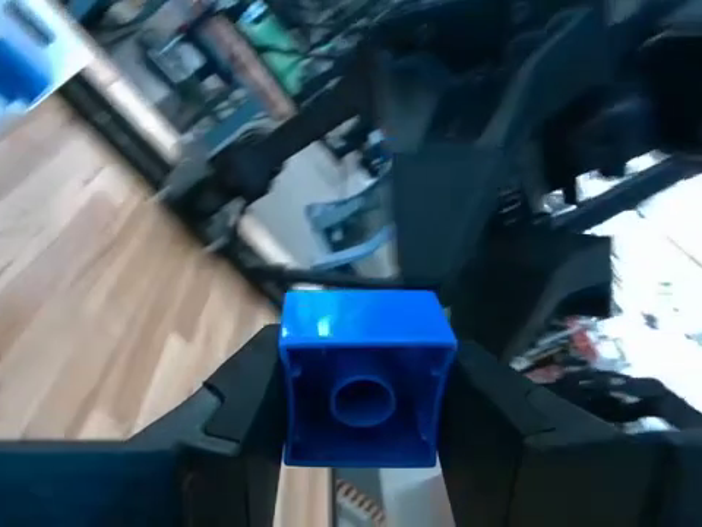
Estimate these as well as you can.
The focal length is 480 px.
| depth of point (588, 501) | 0.050 m |
| depth of the blue block located at (364, 371) | 0.090 m |
| depth of point (481, 270) | 0.165 m |
